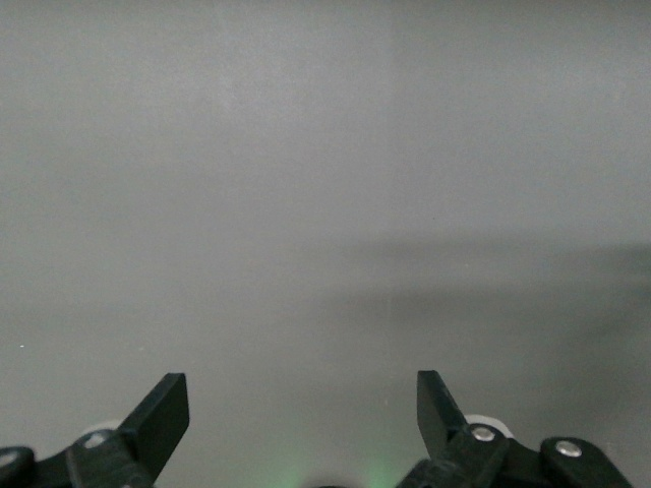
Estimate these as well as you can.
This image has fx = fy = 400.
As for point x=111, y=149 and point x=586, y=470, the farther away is point x=111, y=149.
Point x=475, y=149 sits 52.1cm from the camera.
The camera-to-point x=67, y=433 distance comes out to 65.1cm.
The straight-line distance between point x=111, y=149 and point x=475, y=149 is 49.1cm.
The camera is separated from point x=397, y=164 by 52.8cm.
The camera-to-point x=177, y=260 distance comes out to 57.1cm.
